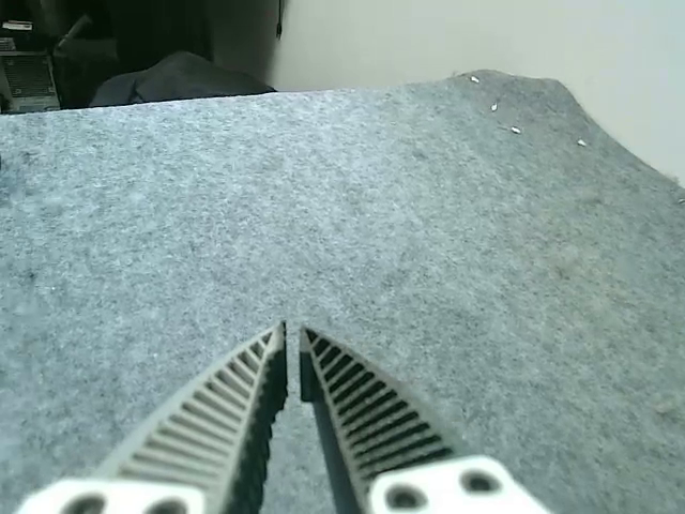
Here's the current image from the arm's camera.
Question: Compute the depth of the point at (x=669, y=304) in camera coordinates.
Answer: 334 mm

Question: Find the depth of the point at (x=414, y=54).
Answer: 710 mm

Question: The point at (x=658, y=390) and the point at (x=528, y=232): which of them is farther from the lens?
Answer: The point at (x=528, y=232)

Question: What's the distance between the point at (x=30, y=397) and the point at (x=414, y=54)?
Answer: 666 mm

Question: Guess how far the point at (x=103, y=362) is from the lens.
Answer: 221 mm

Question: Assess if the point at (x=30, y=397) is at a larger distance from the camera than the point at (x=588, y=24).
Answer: Nope

